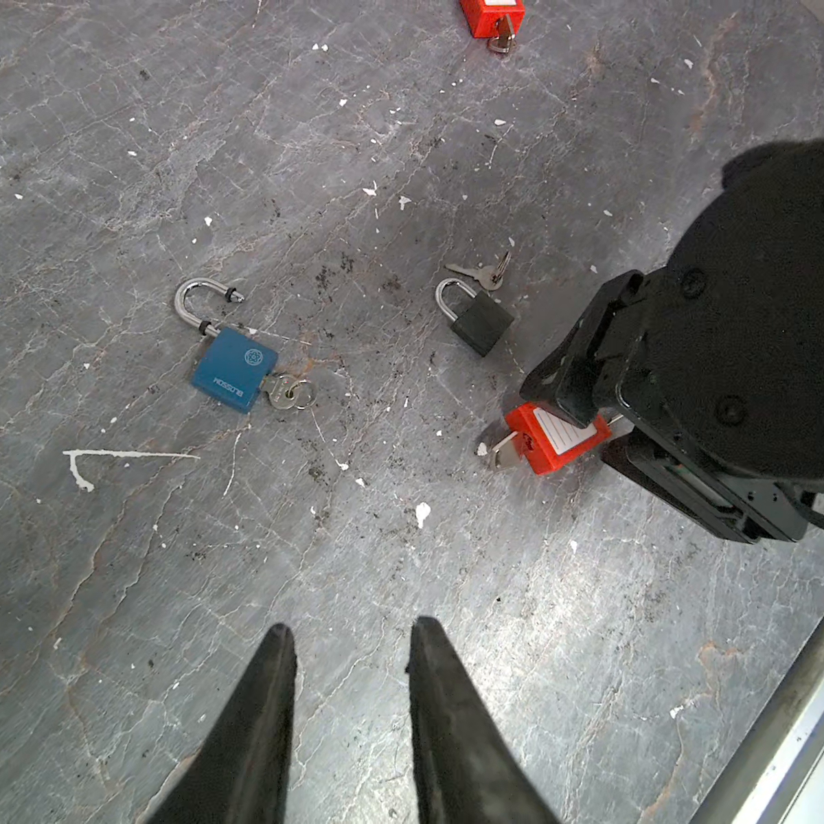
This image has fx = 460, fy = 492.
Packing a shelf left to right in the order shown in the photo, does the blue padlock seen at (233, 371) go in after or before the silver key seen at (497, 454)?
Before.

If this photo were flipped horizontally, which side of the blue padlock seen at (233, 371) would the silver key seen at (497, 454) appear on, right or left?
Left.

